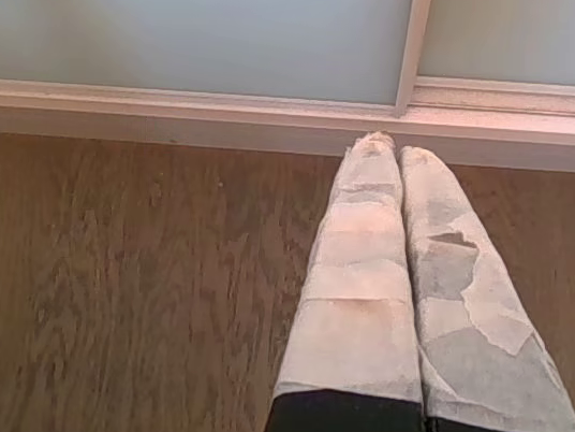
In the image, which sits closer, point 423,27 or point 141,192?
point 423,27

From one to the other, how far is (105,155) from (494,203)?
45.4cm

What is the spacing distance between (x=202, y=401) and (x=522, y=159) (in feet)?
1.44

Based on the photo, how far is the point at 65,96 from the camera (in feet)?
2.55

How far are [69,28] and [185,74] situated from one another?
0.394 ft

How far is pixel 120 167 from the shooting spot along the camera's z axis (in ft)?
2.67

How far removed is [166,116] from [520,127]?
0.39 metres

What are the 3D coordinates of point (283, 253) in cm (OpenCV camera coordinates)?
(-0.2, 3.9, 76.3)

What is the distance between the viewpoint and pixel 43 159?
0.82 meters

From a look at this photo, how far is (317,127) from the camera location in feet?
2.52

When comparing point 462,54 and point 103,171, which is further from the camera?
point 103,171

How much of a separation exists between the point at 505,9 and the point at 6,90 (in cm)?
54.1

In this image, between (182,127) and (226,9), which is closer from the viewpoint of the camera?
(226,9)

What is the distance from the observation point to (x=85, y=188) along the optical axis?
0.81 m

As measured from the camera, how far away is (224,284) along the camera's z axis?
0.75 metres

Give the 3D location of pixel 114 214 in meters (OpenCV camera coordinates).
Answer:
(-0.192, -0.003, 0.790)

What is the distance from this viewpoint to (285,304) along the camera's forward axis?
73.8 cm

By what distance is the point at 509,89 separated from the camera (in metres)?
0.70

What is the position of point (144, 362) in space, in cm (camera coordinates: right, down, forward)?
(-14.4, 14.9, 72.0)

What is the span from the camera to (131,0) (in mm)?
631

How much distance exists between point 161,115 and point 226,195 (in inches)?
4.52
